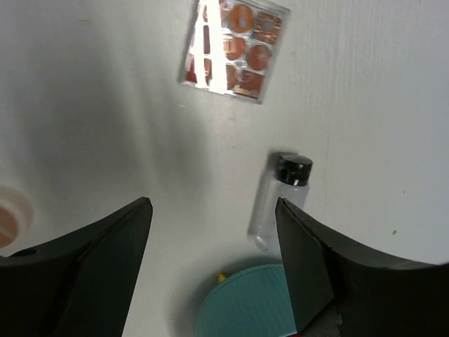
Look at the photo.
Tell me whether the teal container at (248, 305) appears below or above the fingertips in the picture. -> In the picture, the teal container at (248, 305) is below the fingertips.
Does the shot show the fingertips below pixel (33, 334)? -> No.
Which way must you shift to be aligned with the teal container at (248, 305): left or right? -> Confirmed: right.
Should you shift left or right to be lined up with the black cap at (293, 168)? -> right
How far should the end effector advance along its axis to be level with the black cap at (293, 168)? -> Approx. 0.064m.
